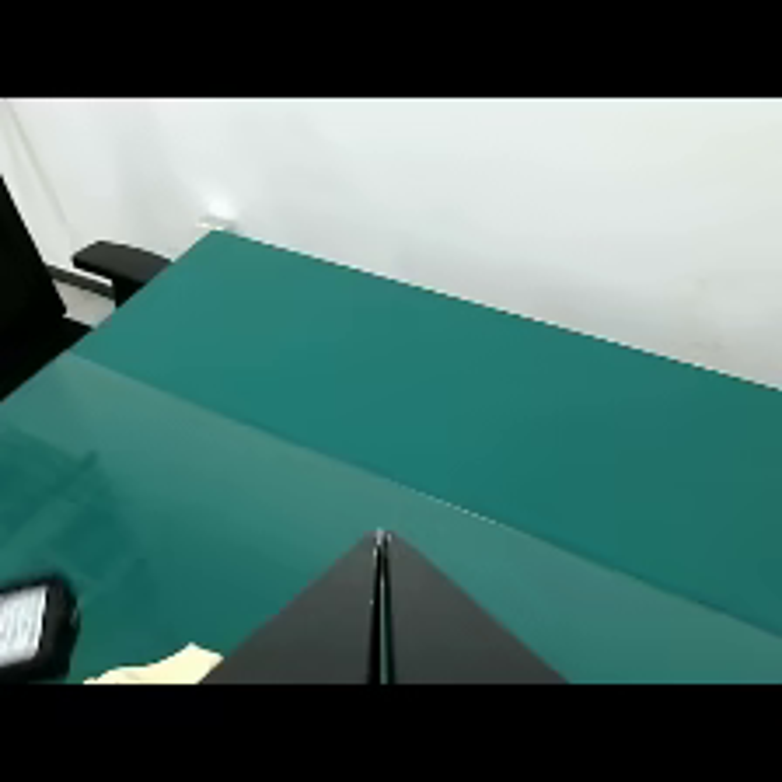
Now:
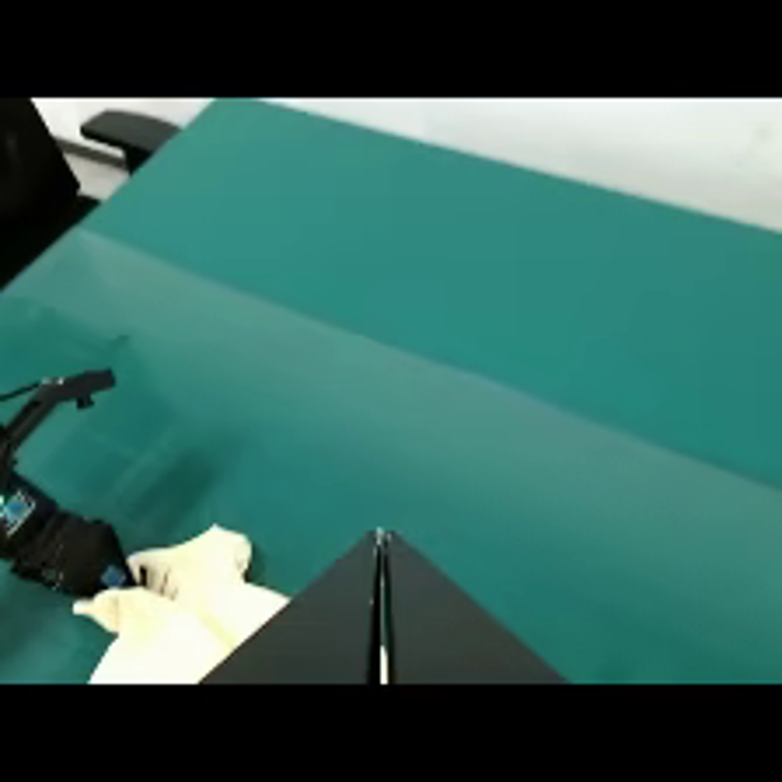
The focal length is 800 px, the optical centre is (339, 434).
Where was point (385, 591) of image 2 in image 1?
on the gripper
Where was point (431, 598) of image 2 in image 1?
on the gripper
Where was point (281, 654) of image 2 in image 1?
on the gripper
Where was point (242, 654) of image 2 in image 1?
on the gripper
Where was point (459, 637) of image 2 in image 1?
on the gripper
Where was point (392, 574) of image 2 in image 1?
on the gripper
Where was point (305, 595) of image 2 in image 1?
on the gripper
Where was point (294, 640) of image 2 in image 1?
on the gripper
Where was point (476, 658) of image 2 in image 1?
on the gripper
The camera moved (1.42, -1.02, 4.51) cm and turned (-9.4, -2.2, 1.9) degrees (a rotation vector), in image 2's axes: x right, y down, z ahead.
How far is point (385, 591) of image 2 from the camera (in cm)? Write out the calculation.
In image 1: it moves with the camera, so can't triangulate
Estimated depth ~ 14.3 cm
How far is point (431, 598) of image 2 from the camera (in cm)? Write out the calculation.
In image 1: it moves with the camera, so can't triangulate
Estimated depth ~ 13.0 cm
